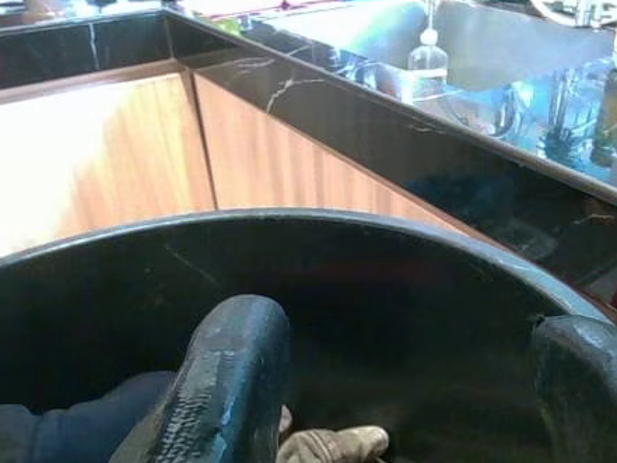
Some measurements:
If I'm looking through this camera, how far away is the point at (584, 353)?
approximately 7.7 cm

If I'm looking through this camera, how far away is the point at (98, 46)?
approximately 113.0 cm

If I'm looking through this camera, how far away is the black bucket at (330, 237)?
approximately 27.1 cm

If I'm looking through this camera, how far away is the point at (593, 66)?
approximately 66.9 cm

If I'm looking through this camera, how far away is the point at (441, 143)?
approximately 56.1 cm

If I'm looking through this camera, how far away is the point at (286, 49)?
approximately 83.9 cm

What's the distance from my viewpoint to the point at (197, 167)?
approximately 131.2 cm

